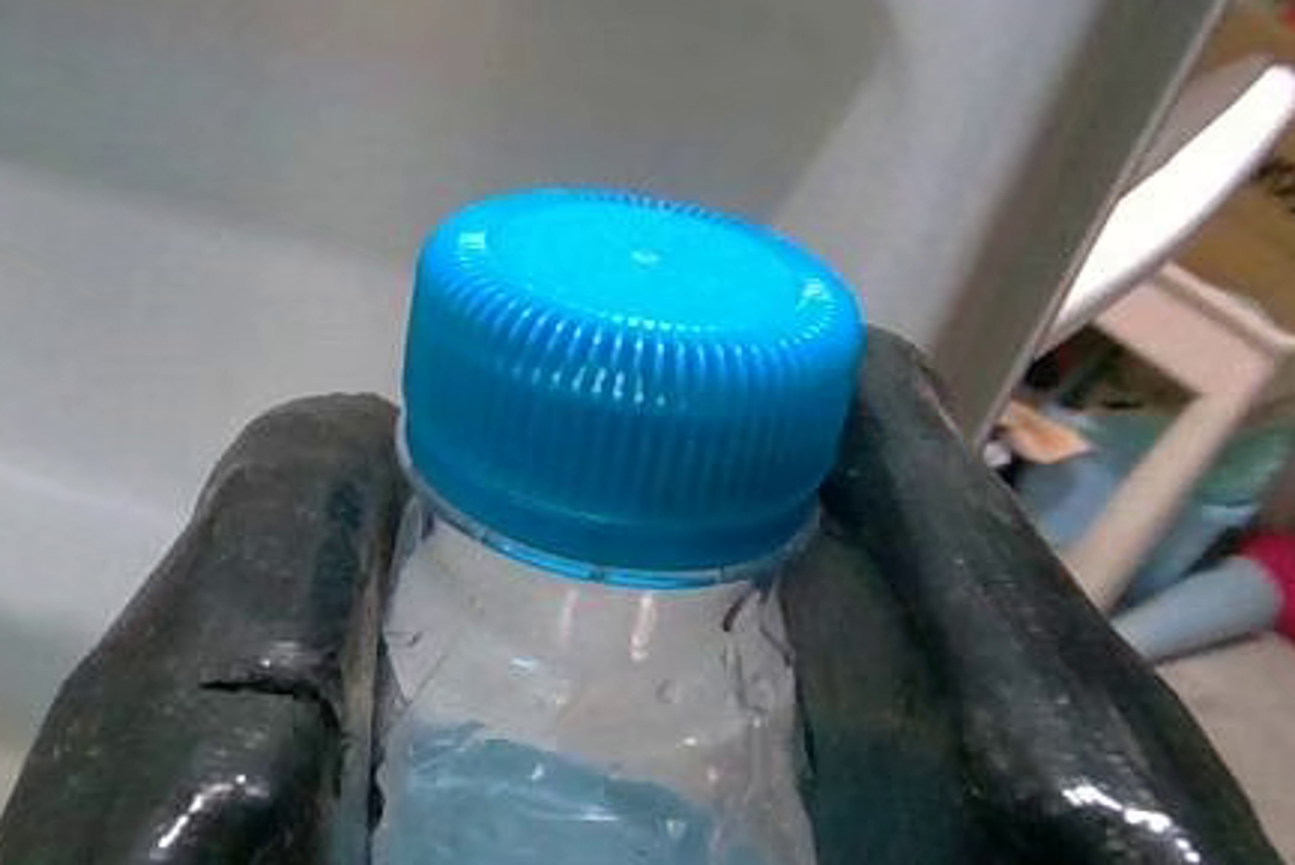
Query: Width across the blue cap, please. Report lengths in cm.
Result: approximately 2.7 centimeters
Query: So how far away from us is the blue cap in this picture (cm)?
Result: approximately 6.7 centimeters
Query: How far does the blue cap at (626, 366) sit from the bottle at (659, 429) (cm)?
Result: approximately 0.4 centimeters
